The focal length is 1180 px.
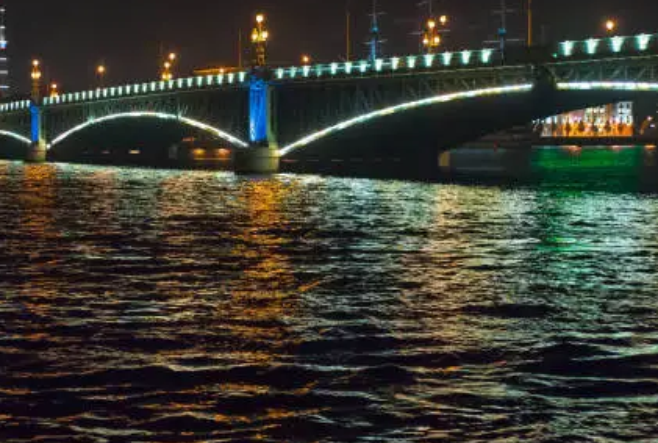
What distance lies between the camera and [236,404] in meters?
11.4

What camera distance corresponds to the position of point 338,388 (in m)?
12.2

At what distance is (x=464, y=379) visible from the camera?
41.3 feet

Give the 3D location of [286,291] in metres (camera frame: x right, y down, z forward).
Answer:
(-0.72, 1.20, 20.23)

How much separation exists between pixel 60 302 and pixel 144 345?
14.2 feet

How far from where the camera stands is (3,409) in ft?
36.5

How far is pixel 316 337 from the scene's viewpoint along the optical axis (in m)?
15.4

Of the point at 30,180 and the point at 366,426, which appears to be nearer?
the point at 366,426

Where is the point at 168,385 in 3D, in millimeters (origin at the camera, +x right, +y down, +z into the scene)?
(-1665, 1698, 12225)

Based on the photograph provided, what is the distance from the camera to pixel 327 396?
11.8 m

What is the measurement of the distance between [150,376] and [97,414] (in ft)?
5.74

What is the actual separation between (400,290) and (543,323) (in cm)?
409

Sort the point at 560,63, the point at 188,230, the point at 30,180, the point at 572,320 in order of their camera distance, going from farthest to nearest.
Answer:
the point at 30,180 → the point at 560,63 → the point at 188,230 → the point at 572,320

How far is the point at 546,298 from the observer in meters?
19.3

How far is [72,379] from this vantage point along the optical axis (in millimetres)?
12510

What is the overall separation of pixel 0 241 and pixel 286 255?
27.0 feet

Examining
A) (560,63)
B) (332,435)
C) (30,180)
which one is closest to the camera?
(332,435)

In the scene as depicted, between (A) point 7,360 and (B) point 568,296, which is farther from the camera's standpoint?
(B) point 568,296

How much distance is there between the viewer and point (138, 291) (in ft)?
65.1

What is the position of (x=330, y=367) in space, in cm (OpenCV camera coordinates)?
(2, 163, 1337)

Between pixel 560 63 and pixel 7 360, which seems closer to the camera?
pixel 7 360

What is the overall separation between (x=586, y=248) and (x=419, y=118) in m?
51.0

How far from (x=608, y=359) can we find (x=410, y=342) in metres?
2.46
